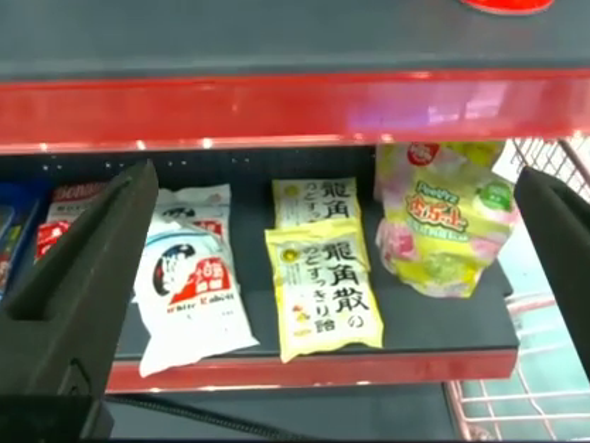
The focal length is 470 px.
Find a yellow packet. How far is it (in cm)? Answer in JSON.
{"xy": [328, 314], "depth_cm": 55.1}
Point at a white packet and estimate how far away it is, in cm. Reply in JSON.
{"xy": [187, 289], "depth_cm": 54.4}
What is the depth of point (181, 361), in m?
0.52
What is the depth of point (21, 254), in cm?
62.7
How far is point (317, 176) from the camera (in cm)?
70.3
